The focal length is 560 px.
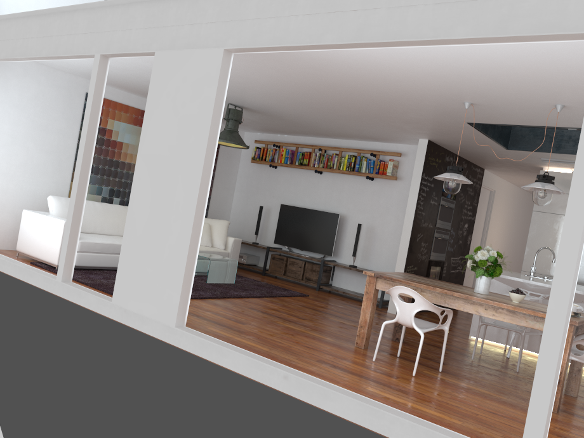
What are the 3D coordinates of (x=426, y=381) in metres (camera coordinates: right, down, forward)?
(1.09, 1.32, 4.56)

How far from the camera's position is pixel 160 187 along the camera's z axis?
4427 millimetres

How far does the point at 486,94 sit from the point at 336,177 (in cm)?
452

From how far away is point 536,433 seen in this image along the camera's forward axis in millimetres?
2641

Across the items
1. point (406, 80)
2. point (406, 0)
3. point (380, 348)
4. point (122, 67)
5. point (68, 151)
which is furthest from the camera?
point (68, 151)

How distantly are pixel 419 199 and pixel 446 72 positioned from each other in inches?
139

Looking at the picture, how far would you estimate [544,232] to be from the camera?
828cm

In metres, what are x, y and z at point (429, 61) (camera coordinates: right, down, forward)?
(1.07, -1.22, 4.37)

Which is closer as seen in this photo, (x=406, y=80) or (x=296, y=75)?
(x=406, y=80)

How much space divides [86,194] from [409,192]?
5013mm

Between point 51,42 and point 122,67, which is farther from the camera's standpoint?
point 122,67

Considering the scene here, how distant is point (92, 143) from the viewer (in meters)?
5.17

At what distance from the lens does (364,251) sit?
895 centimetres

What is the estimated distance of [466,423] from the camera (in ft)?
12.1

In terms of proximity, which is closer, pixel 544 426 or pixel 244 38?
pixel 544 426

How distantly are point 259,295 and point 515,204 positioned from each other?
6.78 metres

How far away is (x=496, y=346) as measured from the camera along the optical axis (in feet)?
22.3

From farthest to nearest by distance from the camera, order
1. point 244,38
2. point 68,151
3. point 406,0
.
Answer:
1. point 68,151
2. point 244,38
3. point 406,0

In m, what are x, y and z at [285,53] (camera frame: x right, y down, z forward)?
(-0.05, -1.43, 4.89)

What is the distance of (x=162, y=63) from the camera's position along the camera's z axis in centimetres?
456

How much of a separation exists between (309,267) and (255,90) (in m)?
3.49

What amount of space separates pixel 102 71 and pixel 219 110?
1.59 metres

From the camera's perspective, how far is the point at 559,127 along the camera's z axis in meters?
5.74
